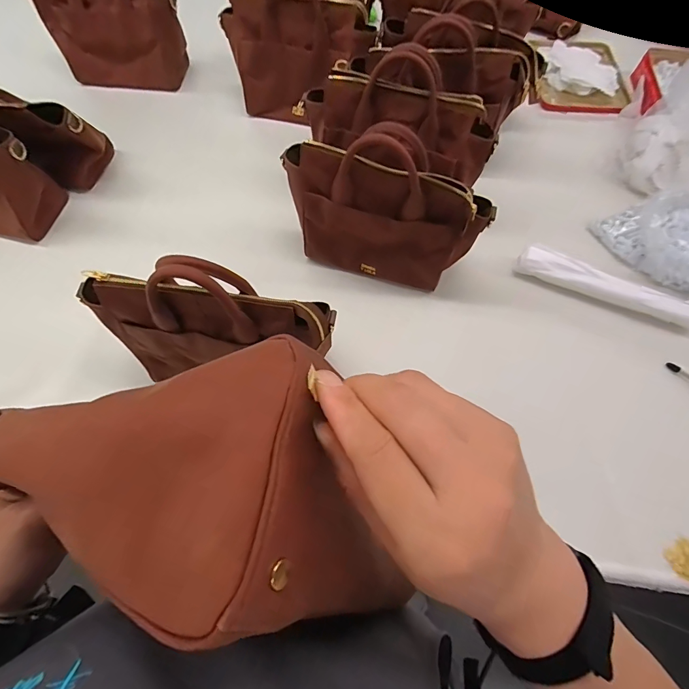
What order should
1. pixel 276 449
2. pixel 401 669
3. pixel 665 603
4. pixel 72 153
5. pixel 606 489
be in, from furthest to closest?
pixel 72 153 > pixel 665 603 > pixel 606 489 > pixel 401 669 > pixel 276 449

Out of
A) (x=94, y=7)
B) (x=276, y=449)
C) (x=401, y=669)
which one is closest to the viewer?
(x=276, y=449)

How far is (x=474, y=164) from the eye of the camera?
1.986 ft

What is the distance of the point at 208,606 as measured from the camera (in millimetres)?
123

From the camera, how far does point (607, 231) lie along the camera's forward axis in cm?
68.4

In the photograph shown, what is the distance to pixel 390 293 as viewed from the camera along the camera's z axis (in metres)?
0.72

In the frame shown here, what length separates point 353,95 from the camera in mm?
580

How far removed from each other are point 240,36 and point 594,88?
0.79 metres

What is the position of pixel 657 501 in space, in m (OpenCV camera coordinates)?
(0.435, 0.218, 0.525)

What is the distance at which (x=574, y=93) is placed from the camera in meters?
0.88

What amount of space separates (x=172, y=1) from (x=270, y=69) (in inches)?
9.79

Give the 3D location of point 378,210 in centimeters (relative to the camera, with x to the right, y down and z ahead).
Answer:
(4.9, -19.5, 55.0)

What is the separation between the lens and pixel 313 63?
2.475 ft

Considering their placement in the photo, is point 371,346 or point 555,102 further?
point 555,102

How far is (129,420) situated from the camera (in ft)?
0.48

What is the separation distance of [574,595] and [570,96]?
1.07 metres

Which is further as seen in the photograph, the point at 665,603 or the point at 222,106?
the point at 222,106

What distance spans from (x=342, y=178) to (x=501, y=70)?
13.45 inches

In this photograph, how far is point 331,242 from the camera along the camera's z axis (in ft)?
2.06

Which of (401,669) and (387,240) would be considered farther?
(387,240)

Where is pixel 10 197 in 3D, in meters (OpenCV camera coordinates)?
(-0.568, -0.251, 0.643)

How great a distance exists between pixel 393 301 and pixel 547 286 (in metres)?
0.27

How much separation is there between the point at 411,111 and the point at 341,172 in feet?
0.60
